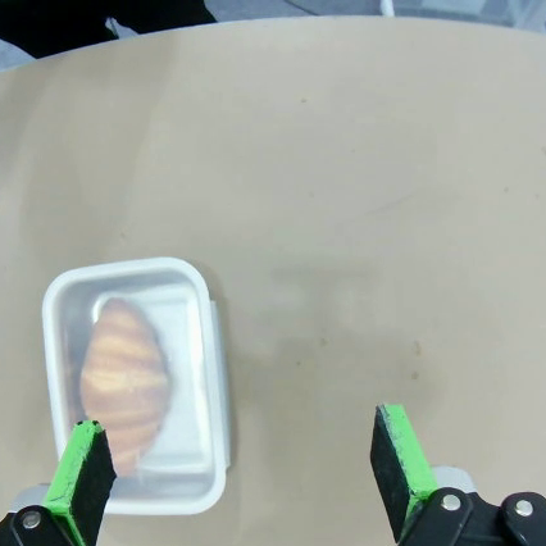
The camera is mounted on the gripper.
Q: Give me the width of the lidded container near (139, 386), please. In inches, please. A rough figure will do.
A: 6
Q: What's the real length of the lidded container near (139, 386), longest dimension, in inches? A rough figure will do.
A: 8
